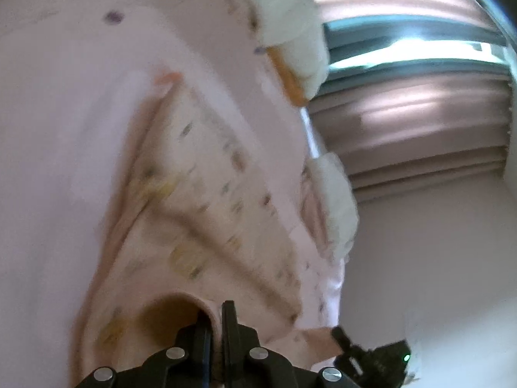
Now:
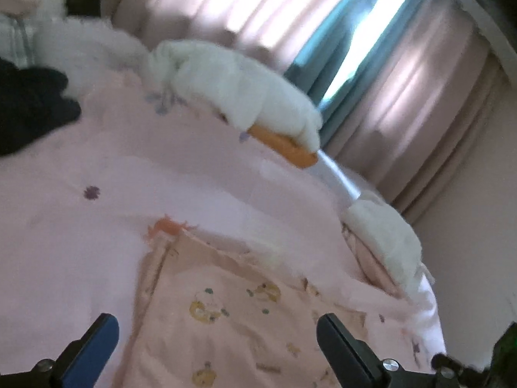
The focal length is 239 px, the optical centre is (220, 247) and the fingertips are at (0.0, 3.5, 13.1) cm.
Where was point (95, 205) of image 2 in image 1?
[116, 28]
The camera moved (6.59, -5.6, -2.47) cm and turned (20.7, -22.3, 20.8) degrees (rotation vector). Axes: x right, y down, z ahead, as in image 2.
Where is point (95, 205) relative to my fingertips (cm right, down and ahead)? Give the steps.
Match in image 1: (116, 28)
Lens distortion: too large to triangulate
Depth by eye ~ 26.1 cm
Right of the camera ~ -15.3 cm
Down from the camera ~ -5.2 cm
From the fingertips = (right, down, depth) - fingertips = (-15.3, -5.2, 26.1) - (0.0, 3.5, 13.1) = (-15.3, -8.7, 13.0) cm
Between the fingers? no
